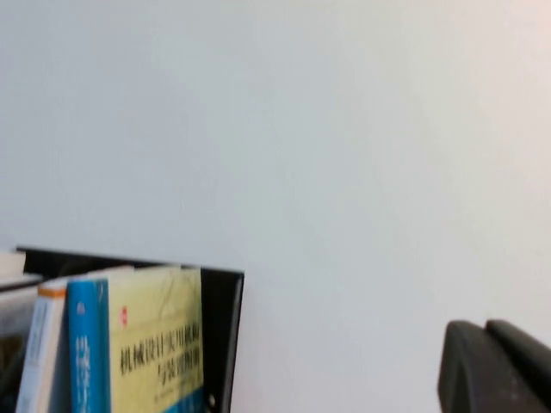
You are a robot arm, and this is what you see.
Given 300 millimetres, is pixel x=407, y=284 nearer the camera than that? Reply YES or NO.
NO
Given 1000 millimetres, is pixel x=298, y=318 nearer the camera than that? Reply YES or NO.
YES
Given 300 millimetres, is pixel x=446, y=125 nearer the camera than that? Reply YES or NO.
NO
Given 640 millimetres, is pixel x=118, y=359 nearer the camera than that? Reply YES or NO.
YES
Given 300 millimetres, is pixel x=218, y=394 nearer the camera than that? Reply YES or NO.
NO
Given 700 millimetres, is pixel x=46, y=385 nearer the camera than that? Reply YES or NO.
YES
